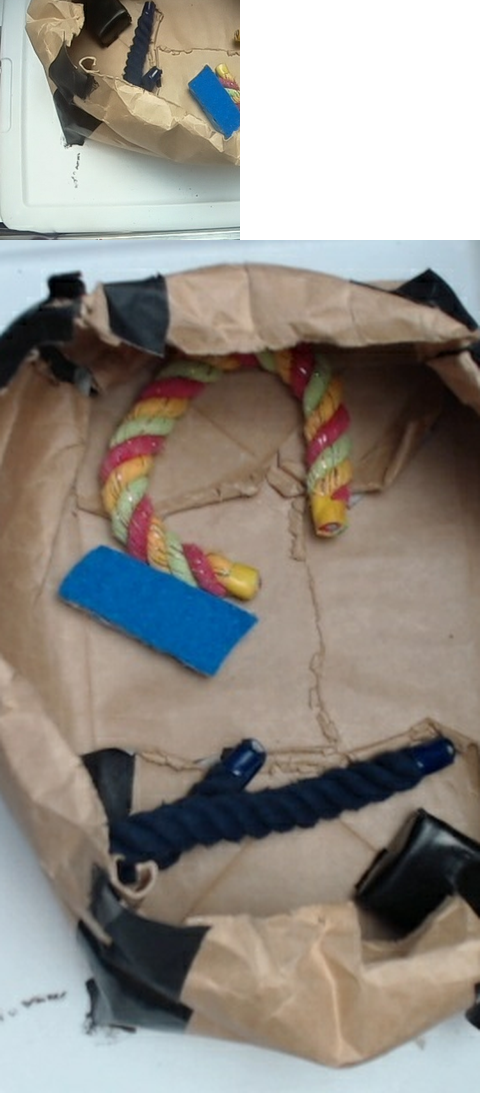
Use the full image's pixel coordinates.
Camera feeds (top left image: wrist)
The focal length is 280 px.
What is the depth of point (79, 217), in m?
0.287
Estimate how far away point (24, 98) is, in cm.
29.9
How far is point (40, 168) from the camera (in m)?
0.292
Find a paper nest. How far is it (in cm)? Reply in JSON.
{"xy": [158, 122], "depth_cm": 18.4}
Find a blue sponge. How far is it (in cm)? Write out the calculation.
Location: (215, 101)
Edge pixels: (203, 111), (228, 94)
Size in the image = sqrt((228 - 203)^2 + (111 - 94)^2) = 30 px
True size: about 3.0 cm
Distance = focal length * true size / size in the image = 280 * 3.0 / 30 = 28.0 cm
